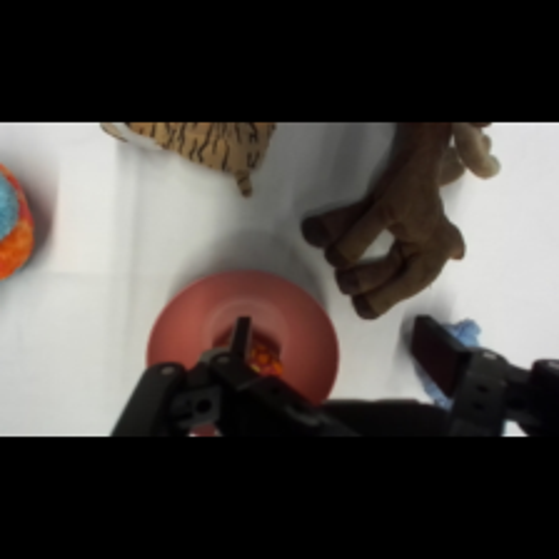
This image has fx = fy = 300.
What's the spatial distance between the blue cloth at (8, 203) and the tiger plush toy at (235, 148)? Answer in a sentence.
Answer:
The vector from the blue cloth at (8, 203) to the tiger plush toy at (235, 148) has a length of 18 cm.
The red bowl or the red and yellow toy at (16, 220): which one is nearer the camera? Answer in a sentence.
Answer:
Of the red bowl and the red and yellow toy at (16, 220), the shallower in depth is the red and yellow toy.
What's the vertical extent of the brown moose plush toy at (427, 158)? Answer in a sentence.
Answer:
As it sits, the brown moose plush toy at (427, 158) is 7 cm tall.
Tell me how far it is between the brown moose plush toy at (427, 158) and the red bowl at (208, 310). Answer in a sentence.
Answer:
The actual distance between the brown moose plush toy at (427, 158) and the red bowl at (208, 310) is close to 25 cm.
